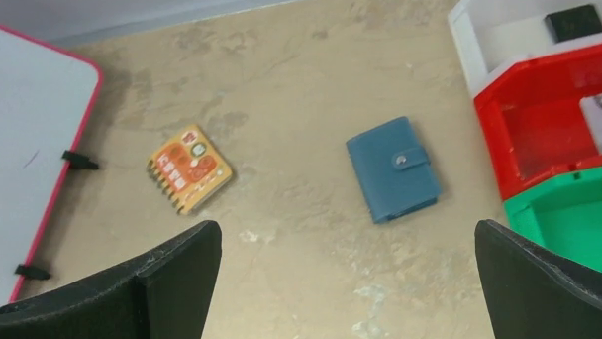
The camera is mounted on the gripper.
is the orange notebook at <190, 171> over 7 centimetres wide
Reply YES or NO.
YES

I need to know which is nearer the camera, the red bin at <540, 140> or the whiteboard at <9, 88>. Answer in a sentence.
That would be the red bin.

What's the camera's distance to the orange notebook at <190, 171>? Tell me briefly.
Approximately 53.8 centimetres.

how far is the red bin at <540, 140> from the whiteboard at <9, 88> in real life
Answer in a sentence.
It comes to 64.8 centimetres.

